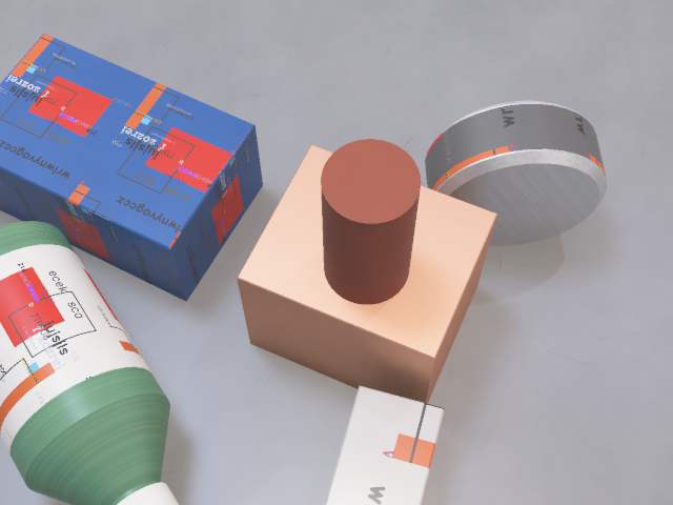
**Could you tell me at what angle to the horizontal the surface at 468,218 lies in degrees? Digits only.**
0

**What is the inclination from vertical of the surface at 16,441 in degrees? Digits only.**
35

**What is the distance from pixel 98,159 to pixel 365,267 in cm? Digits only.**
16.0

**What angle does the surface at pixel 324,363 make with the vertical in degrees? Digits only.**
0

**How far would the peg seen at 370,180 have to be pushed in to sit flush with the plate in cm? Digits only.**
6.9

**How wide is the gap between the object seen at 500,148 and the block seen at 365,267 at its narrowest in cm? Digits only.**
0.8

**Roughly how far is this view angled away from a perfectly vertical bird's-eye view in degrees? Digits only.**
28

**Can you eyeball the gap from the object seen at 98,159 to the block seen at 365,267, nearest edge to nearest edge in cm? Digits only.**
3.6

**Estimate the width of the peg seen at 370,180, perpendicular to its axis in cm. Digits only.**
3.7

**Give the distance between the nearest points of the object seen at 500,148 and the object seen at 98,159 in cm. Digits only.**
8.5

